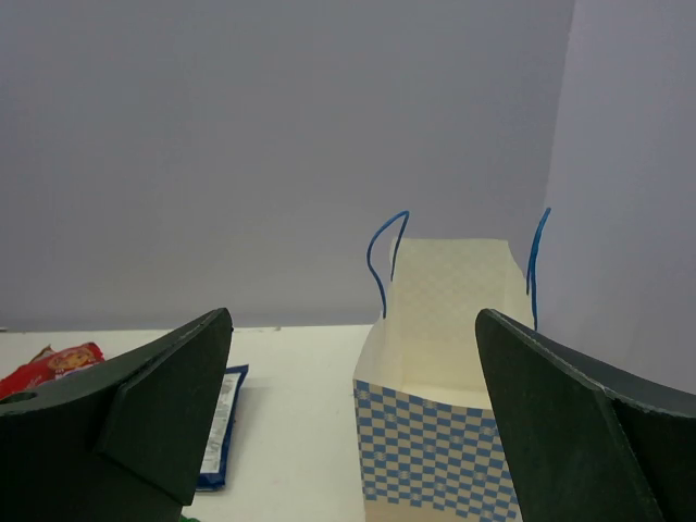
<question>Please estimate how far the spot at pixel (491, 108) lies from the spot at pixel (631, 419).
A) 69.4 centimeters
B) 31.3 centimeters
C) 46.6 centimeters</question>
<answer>A</answer>
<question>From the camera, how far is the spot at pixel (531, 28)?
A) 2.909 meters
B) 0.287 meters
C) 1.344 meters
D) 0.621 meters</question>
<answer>D</answer>
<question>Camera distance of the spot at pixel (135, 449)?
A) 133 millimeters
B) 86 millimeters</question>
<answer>B</answer>
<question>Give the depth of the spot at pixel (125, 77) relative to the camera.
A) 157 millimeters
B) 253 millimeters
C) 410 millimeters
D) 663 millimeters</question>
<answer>D</answer>
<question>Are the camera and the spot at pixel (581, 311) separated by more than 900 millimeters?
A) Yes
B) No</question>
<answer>B</answer>
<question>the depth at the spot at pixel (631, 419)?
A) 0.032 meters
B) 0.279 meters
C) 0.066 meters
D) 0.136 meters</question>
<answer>C</answer>
